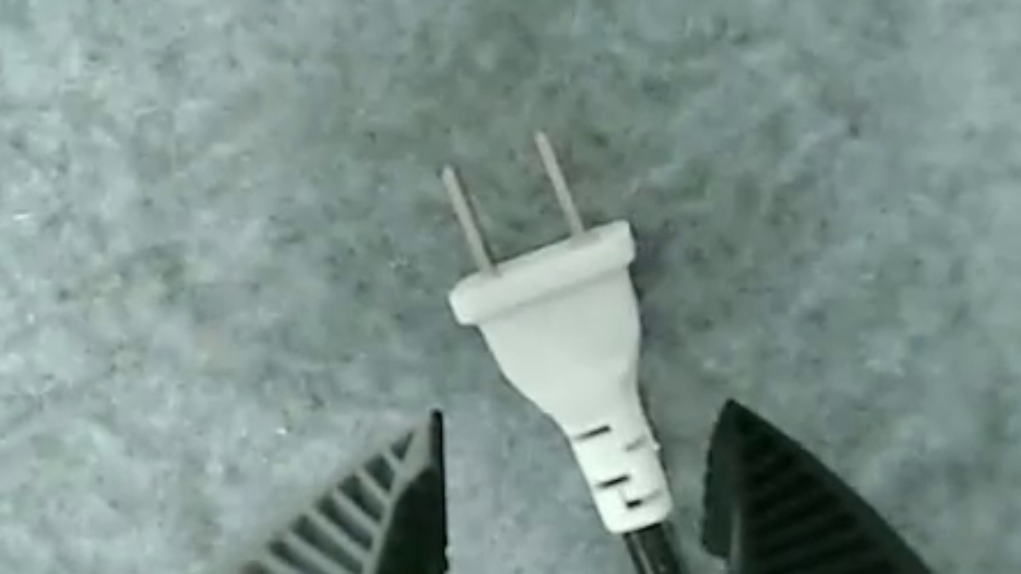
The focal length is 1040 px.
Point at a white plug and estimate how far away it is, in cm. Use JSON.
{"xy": [551, 310], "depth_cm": 13.9}
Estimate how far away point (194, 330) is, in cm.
15.6
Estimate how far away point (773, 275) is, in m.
0.142
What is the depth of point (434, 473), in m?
0.117
